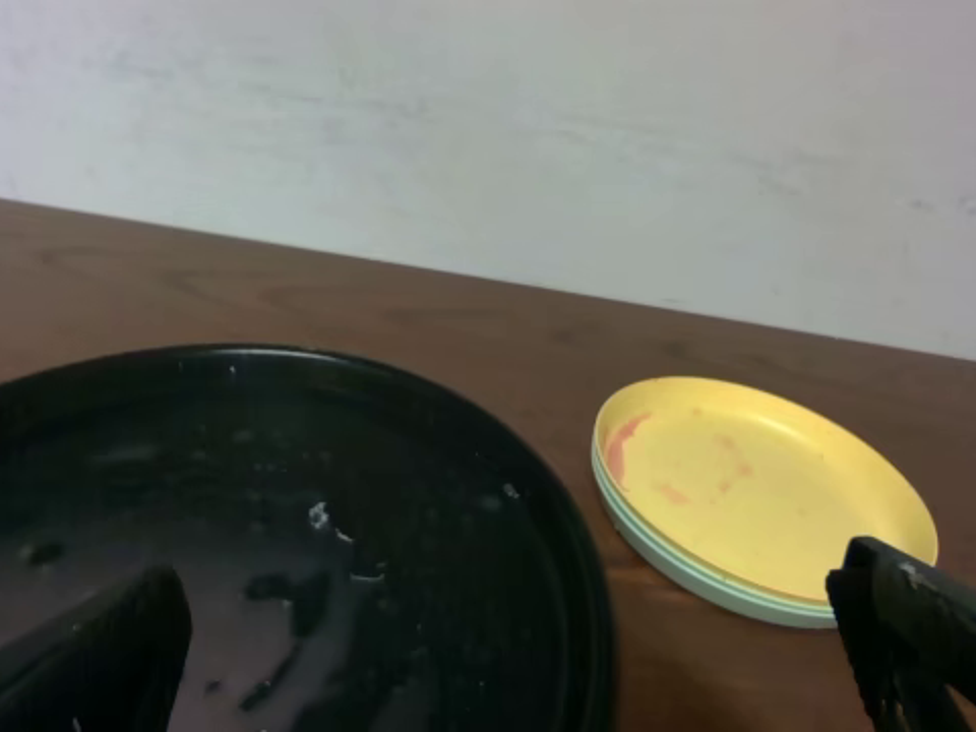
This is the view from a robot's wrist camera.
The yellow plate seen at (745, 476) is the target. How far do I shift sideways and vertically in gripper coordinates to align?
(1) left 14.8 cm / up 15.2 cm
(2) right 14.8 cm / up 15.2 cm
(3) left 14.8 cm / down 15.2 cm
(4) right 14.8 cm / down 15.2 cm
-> 4
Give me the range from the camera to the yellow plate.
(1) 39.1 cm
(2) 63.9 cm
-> 1
